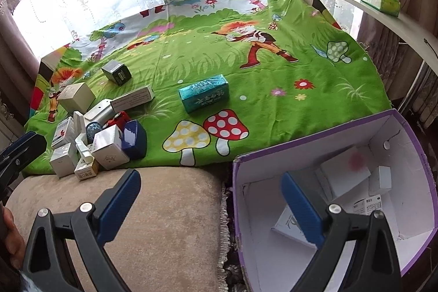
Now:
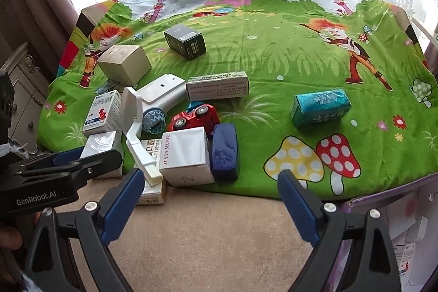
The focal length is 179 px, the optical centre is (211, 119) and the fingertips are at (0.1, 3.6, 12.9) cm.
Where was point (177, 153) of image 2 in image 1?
[101, 142]
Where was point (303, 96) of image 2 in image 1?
[183, 88]
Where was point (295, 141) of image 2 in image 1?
[186, 123]
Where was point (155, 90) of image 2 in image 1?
[95, 111]
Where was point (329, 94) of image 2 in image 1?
[206, 81]
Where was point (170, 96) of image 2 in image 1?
[104, 113]
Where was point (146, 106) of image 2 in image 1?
[88, 122]
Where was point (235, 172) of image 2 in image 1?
[142, 152]
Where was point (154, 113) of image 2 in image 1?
[93, 125]
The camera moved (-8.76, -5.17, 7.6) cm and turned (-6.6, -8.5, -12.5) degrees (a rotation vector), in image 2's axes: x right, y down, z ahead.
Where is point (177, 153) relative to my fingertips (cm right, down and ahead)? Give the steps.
In image 1: (101, 142)
Lens distortion: significant, but it mostly cancels in the depth
With the camera's turn undone = (101, 142) rotated by (6.6, 8.5, 12.5) degrees = (135, 101)
Disparity in y = 101 - 153 = -52 px
Pixels from centre = 101 - 119 = -18 px
Depth = (focal length · move down - pixels from centre · move ahead) / disparity = (179 · (-5.17) - (-18) · 7.6) / (-52) = (-925.43 - (-136.8)) / (-52) = -788.63 / (-52) = 15.2 cm
Right of the camera = (x - centre x) · depth / focal length = (177 - 211) · 15.2 / 179 = -2.9 cm
Down from the camera = (y - centre y) · depth / focal length = (153 - 119) · 15.2 / 179 = 2.9 cm
Offset = (right, down, depth) - fingertips = (-2.9, 2.9, 15.2) - (0.1, 3.6, 12.9) = (-3.0, -0.7, 2.3) cm
Is that point where the fingertips would close? no
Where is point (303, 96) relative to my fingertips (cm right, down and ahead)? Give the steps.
In image 1: (183, 88)
Lens distortion: too large to triangulate
Depth by eye ≈ 17.3 cm
Right of the camera ≈ 9.9 cm
Down from the camera ≈ -2.5 cm
Offset = (right, down, depth) - fingertips = (9.9, -2.5, 17.3) - (0.1, 3.6, 12.9) = (9.8, -6.1, 4.4) cm
Is that point where the fingertips would close? no
